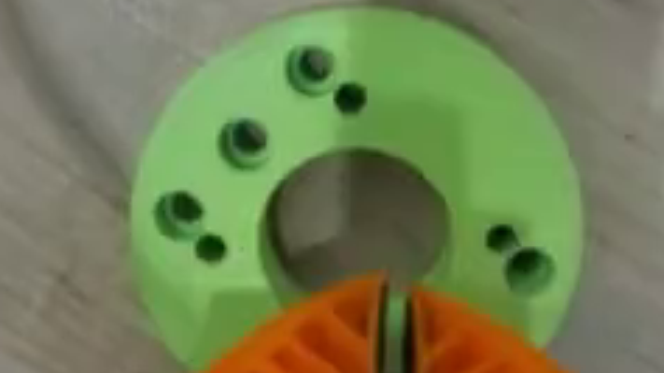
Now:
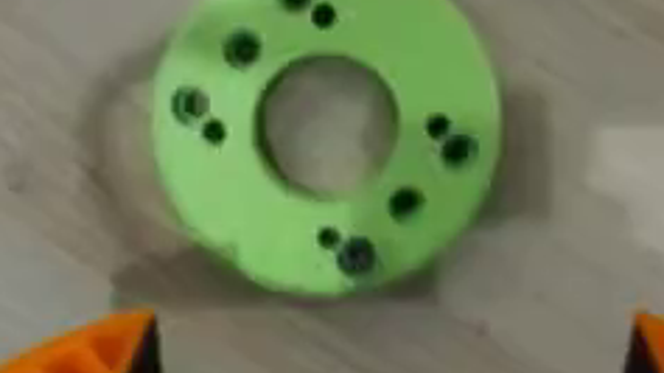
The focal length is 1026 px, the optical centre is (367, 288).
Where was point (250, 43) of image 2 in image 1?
[255, 138]
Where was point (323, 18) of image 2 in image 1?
[350, 103]
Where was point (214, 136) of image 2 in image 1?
[212, 250]
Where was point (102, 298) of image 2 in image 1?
out of view
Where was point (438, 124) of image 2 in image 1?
[501, 236]
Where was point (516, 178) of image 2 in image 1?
[597, 278]
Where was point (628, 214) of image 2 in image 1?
out of view
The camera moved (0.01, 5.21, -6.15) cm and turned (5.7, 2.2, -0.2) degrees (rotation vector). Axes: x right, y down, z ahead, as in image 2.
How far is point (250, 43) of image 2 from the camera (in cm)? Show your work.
In image 1: (255, 138)
Lens distortion: small
Corrected for the turn = (255, 138) rotated by (-5.7, -2.2, 0.2) degrees = (217, 240)
Parallax in y = 240 - 43 = 197 px
Pixels from centre = 240 - 288 = -48 px
Depth = (focal length × move down - pixels from centre × move ahead) / parallax = (1026 × 5.21 - (-48) × (-6.15)) / 197 = (5345.46 - 295.2) / 197 = 5050.26 / 197 = 25.6 cm
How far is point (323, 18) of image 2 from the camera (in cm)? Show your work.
In image 1: (350, 103)
Lens distortion: small
Corrected for the turn = (350, 103) rotated by (-5.7, -2.2, 0.2) degrees = (311, 207)
Parallax in y = 207 - 18 = 189 px
Pixels from centre = 207 - 288 = -81 px
Depth = (focal length × move down - pixels from centre × move ahead) / parallax = (1026 × 5.21 - (-81) × (-6.15)) / 189 = (5345.46 - 498.15) / 189 = 4847.31 / 189 = 25.6 cm
